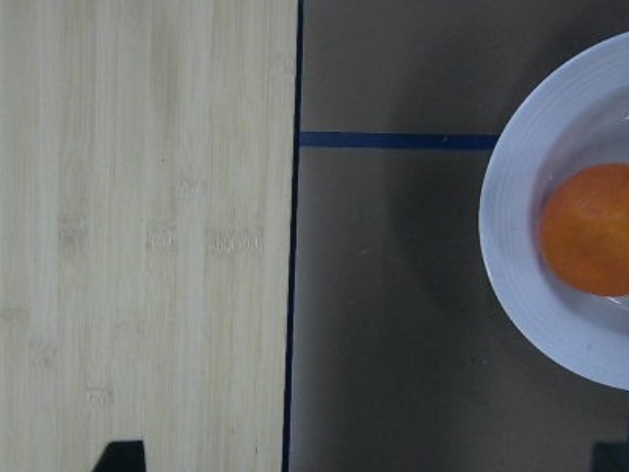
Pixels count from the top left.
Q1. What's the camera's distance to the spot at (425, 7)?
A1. 45.9 cm

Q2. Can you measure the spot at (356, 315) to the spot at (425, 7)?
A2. 20.5 cm

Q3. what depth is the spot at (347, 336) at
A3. 49.5 cm

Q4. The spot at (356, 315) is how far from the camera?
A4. 49.3 cm

